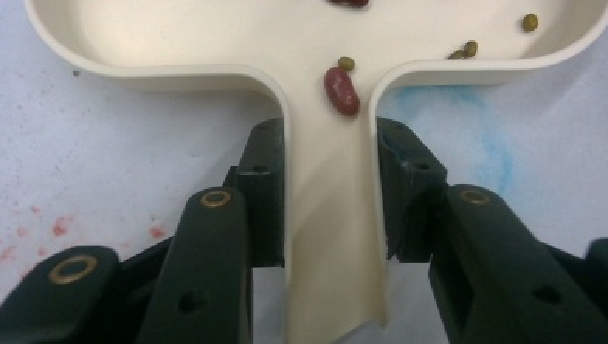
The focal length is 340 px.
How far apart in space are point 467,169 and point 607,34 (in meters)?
0.070

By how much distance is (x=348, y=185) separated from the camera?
0.329 feet

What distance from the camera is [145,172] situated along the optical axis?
114 mm

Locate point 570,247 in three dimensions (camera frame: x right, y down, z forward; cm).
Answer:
(8.7, 2.5, 10.8)

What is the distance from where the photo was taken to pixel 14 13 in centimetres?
12.2

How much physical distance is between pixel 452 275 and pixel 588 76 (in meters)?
0.100

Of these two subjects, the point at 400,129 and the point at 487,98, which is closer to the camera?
the point at 400,129

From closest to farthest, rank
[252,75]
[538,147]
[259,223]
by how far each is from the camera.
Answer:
[259,223] < [252,75] < [538,147]

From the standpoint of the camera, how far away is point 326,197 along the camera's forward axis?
0.100 metres

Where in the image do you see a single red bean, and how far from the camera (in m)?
(340, 90), 0.099 m

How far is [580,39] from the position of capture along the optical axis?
9.0 centimetres

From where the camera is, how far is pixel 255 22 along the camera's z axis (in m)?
0.109

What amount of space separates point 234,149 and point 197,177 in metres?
0.016

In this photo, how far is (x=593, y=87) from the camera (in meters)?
0.113

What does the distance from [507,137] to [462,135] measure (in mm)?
15

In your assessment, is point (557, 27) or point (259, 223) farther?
point (557, 27)

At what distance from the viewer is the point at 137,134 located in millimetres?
116

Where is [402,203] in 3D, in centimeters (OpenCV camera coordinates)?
(2.2, 0.7, 7.4)
